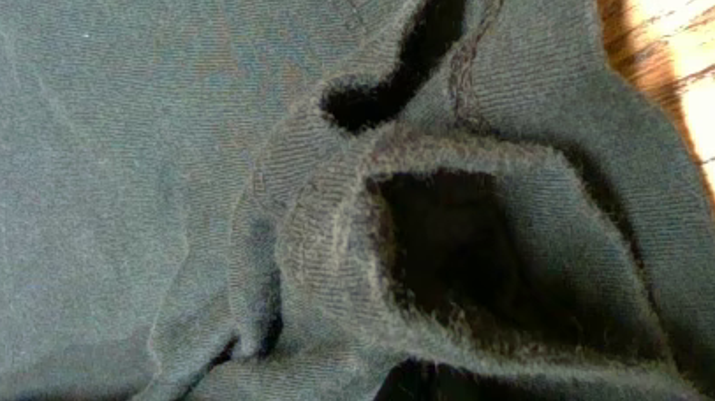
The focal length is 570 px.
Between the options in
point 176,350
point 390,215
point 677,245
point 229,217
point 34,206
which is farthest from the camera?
point 34,206

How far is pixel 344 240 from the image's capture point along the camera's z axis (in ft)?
0.299

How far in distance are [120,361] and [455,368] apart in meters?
0.103

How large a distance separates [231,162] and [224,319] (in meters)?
0.034

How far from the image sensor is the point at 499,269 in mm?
87

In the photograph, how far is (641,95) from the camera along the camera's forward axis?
68mm

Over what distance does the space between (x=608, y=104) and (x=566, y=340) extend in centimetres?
3.6

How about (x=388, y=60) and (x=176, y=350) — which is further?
(x=176, y=350)

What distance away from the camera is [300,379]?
111 mm

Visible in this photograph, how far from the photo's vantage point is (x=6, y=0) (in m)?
0.142

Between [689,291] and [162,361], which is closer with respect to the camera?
[689,291]

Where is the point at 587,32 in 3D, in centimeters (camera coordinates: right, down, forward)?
(2.9, -2.2, 6.9)

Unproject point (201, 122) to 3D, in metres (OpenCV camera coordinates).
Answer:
(-0.030, -0.015, 0.115)

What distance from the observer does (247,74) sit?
0.106 meters

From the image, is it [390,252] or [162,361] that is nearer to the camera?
[390,252]

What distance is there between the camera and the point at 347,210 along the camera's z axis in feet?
0.299

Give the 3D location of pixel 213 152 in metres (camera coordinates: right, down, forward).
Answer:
(-0.027, -0.010, 0.116)

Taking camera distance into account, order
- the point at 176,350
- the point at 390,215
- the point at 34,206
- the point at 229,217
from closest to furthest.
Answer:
1. the point at 390,215
2. the point at 229,217
3. the point at 176,350
4. the point at 34,206

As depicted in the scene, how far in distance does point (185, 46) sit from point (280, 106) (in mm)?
24

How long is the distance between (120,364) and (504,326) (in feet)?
0.359

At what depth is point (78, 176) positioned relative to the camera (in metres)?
0.144

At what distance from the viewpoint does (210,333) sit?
0.128m

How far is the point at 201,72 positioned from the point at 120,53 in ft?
0.077
